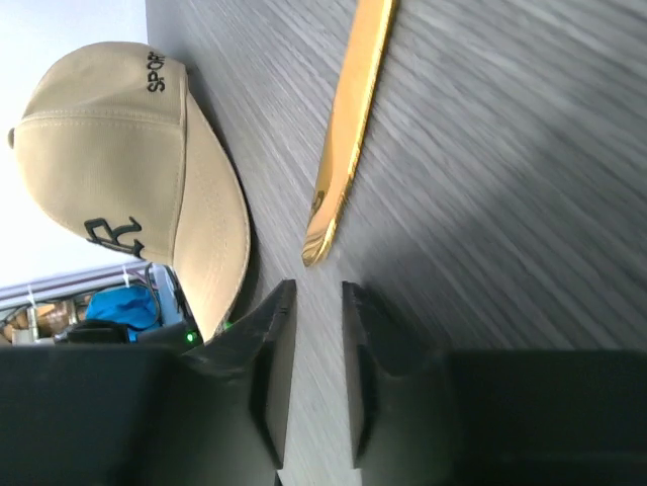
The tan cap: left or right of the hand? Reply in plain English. Confirmed: left.
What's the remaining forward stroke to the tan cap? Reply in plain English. It's 118mm.
